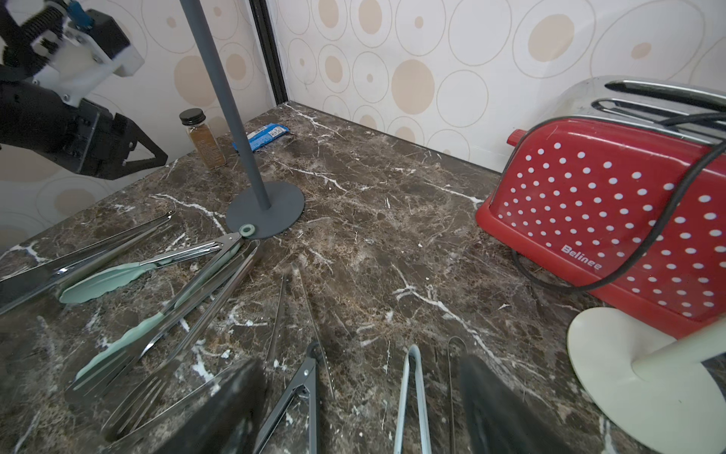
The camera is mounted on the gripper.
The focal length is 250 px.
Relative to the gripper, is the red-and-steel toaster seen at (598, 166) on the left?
no
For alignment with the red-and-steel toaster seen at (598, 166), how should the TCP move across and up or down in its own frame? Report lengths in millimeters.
right 243mm, then up 22mm
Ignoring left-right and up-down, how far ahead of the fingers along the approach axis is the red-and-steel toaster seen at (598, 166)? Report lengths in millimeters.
approx. 199mm
